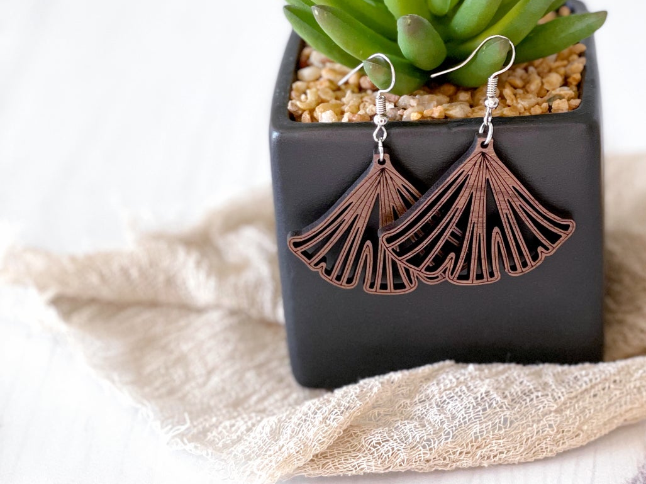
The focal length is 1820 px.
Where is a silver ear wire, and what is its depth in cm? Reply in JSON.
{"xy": [490, 84], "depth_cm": 37.1}
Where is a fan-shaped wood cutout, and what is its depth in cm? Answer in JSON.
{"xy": [475, 225], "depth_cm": 37.7}
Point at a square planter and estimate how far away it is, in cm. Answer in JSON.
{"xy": [445, 307], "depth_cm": 39.3}
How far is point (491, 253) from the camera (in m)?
0.38
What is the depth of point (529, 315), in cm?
39.6
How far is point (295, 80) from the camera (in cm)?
39.8
